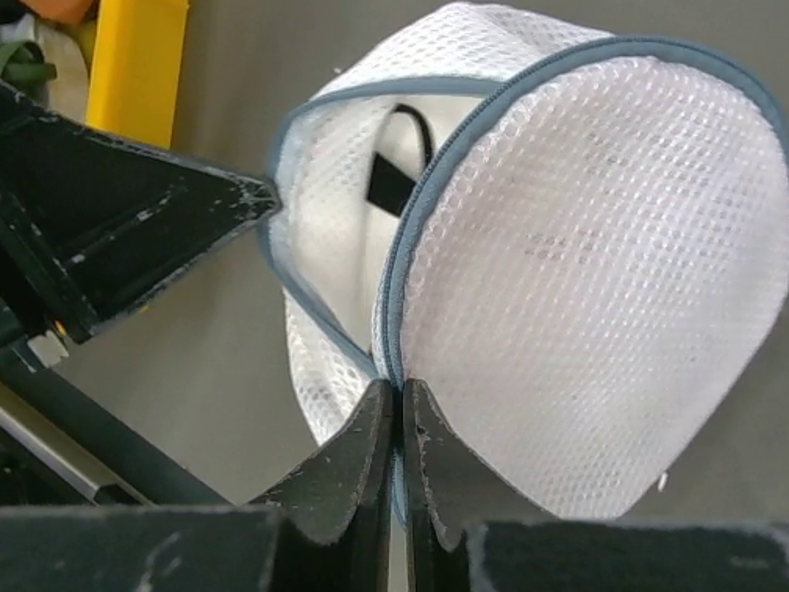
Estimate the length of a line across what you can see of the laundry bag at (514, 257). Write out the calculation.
Real span ≈ 17.4 cm
Opposite edges: (283, 211), (778, 310)
Apparent span = sqrt((778 - 283)^2 + (310 - 211)^2) = 505 px
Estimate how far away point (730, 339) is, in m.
0.194
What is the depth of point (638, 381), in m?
0.182
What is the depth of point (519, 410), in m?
0.166
